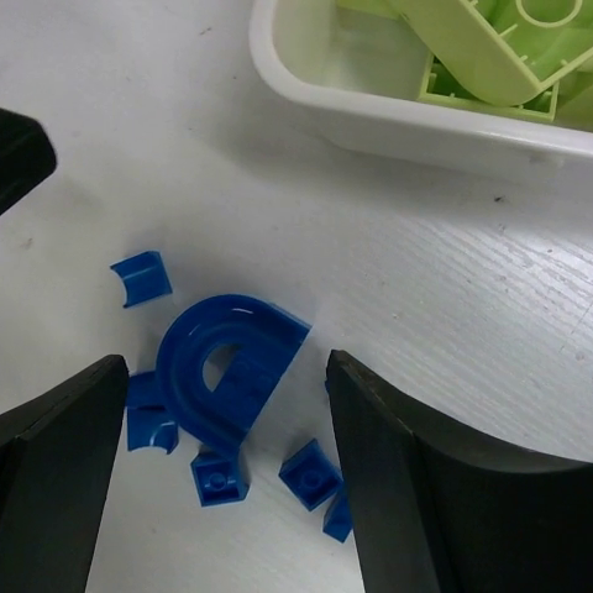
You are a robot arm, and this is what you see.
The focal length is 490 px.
Please work out how wide the tiny blue brick at (310,476) is. (Unit: millimeters)
16
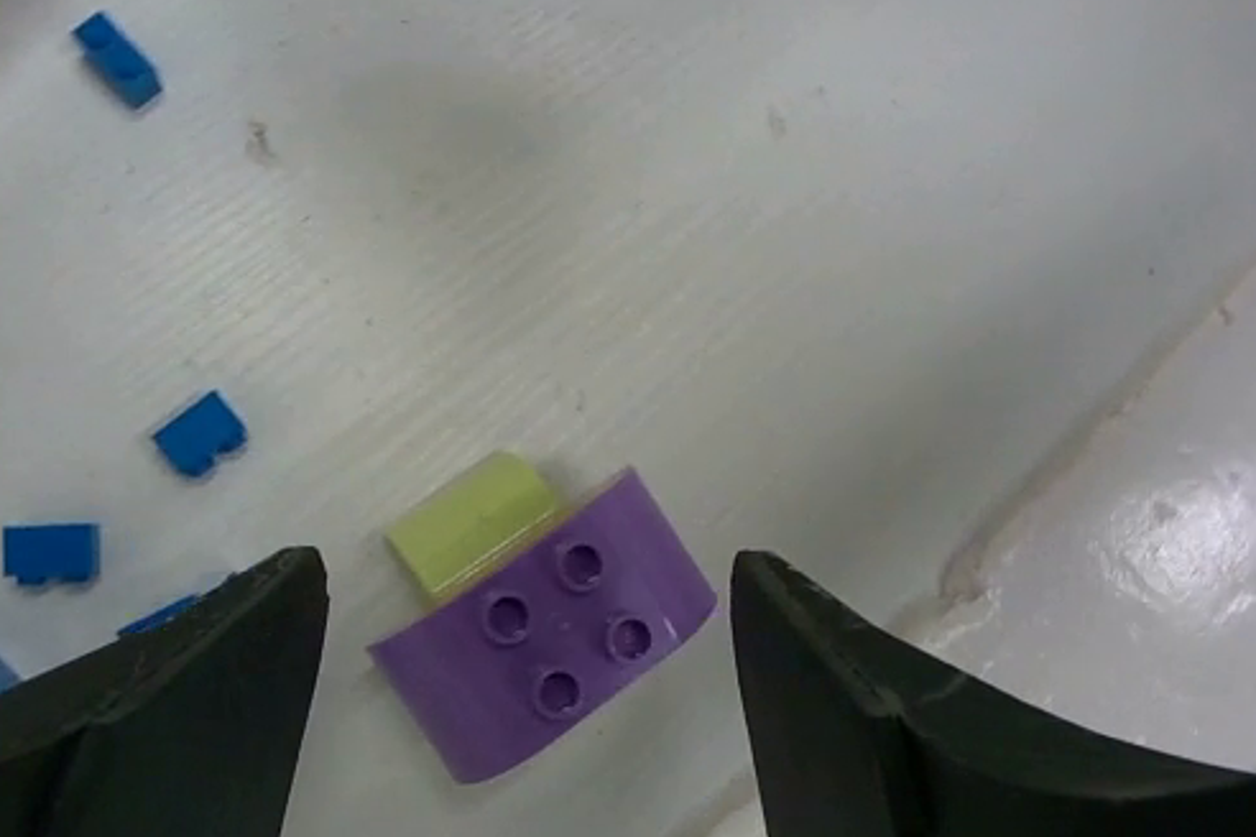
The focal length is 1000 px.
Please work out how wide the chunky purple rounded block is. (Unit: millimeters)
30
